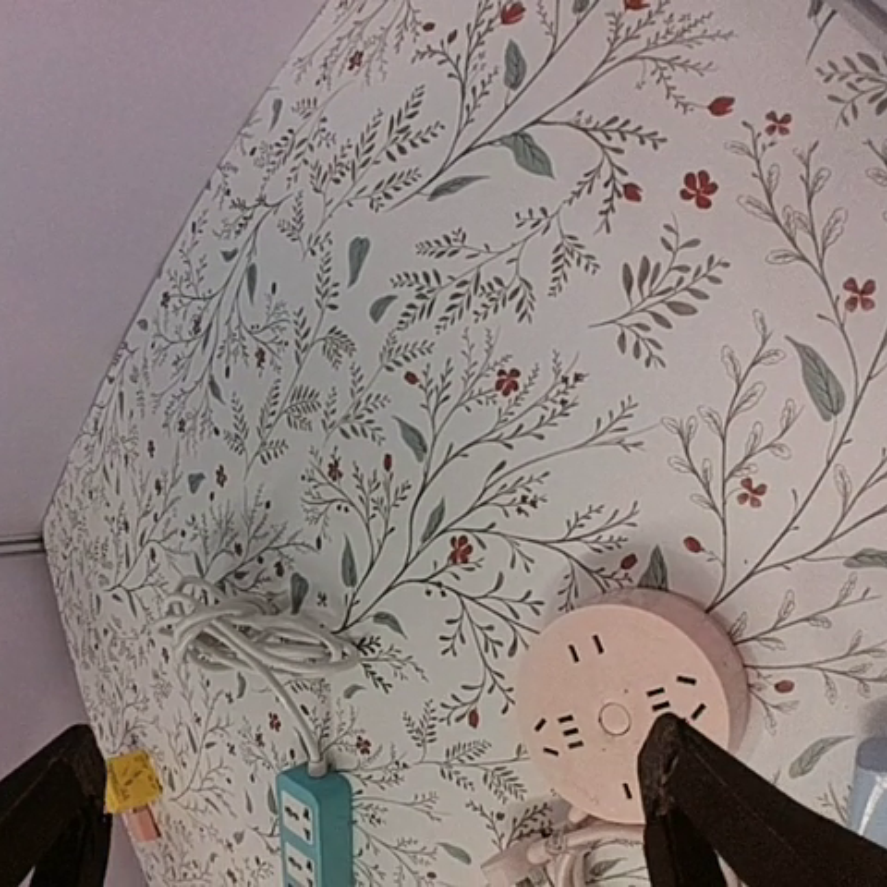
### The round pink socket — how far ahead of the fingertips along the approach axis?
9.3 cm or so.

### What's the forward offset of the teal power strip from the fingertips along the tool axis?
17.1 cm along the approach axis.

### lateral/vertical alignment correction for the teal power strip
Translate 3.7 cm left and 31.4 cm down.

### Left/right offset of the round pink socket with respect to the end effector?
My estimate is 10.5 cm right.

